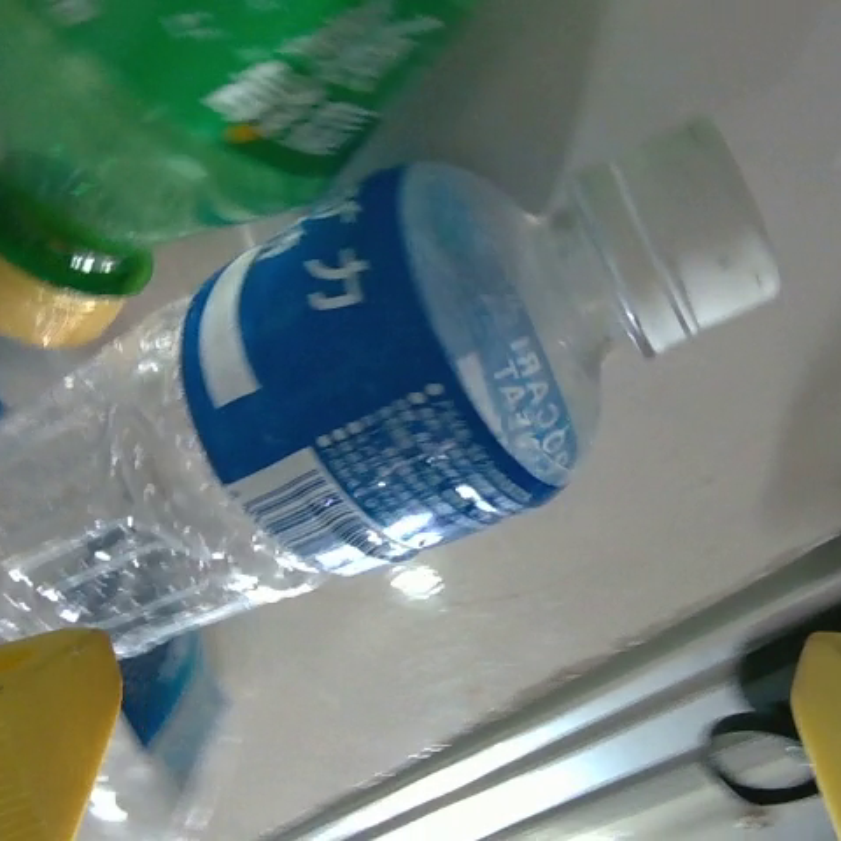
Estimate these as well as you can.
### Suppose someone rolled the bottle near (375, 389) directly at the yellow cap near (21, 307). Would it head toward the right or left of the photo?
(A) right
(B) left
(B) left

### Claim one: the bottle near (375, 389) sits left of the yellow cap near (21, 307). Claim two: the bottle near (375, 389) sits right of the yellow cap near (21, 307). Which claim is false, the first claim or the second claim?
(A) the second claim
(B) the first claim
(B) the first claim

